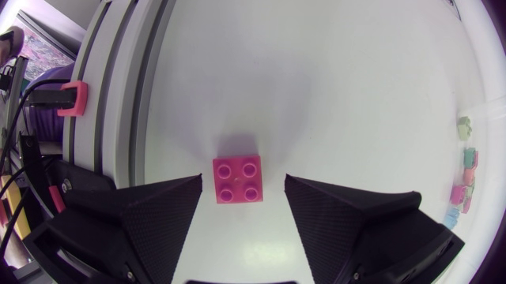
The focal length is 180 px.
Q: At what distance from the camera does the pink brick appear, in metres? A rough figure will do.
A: 0.11 m
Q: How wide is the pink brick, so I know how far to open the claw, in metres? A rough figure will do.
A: 0.03 m
